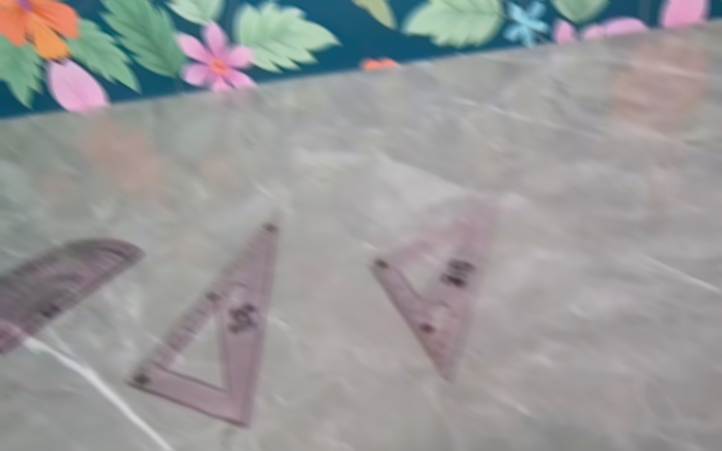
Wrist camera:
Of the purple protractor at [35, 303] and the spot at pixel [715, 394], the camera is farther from the purple protractor at [35, 303].
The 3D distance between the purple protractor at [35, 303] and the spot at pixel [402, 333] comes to 0.207m.
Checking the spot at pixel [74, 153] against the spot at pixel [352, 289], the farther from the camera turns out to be the spot at pixel [74, 153].
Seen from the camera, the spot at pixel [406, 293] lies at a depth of 0.259m.
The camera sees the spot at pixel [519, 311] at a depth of 0.233m.
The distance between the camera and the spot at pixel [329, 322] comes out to 0.256m.
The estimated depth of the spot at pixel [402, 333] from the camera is 0.241m.
